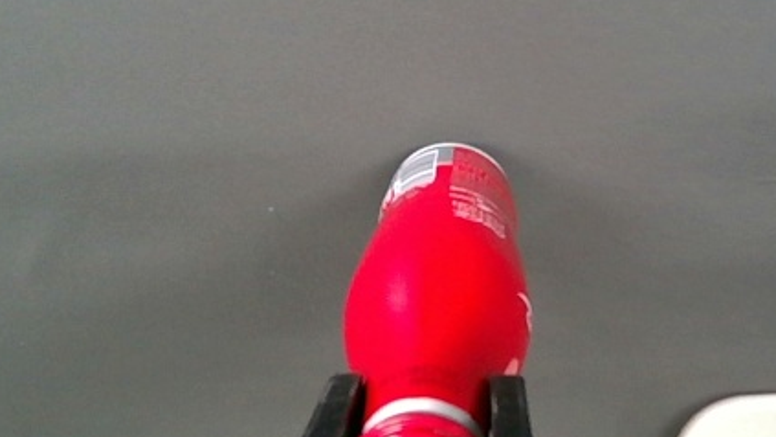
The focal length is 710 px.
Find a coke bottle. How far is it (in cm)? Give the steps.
Position in the image: (426, 316)
Opposite edges: (350, 369), (519, 370)
Apparent size = sqrt((519 - 350)^2 + (370 - 369)^2) = 169 px
True size ≈ 3.9 cm
Depth = focal length * true size / apparent size = 710 * 3.9 / 169 = 16.4 cm
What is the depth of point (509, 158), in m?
0.28
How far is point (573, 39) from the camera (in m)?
0.27
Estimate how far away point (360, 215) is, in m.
0.29
